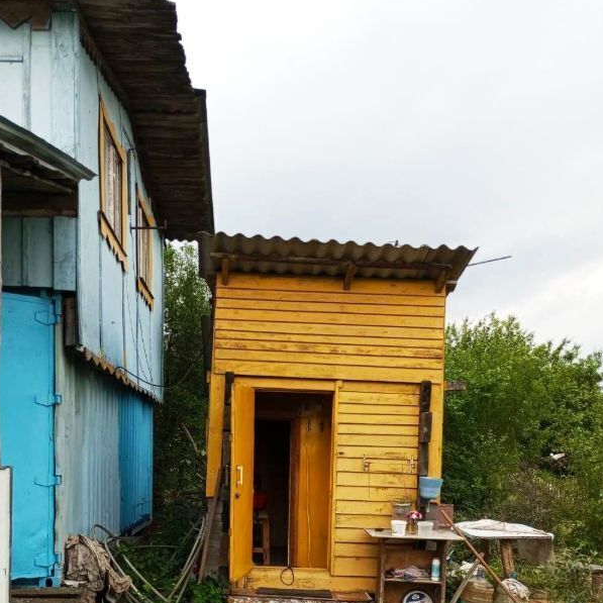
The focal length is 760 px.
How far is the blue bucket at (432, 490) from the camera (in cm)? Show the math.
Edge pixels: (430, 477), (430, 501)
Physical span ≈ 25.6 cm
Span in pixels = 501 - 477 = 24 px
Depth = focal length · physical span / span in pixels = 760 · 25.6 / 24 = 810.7 cm
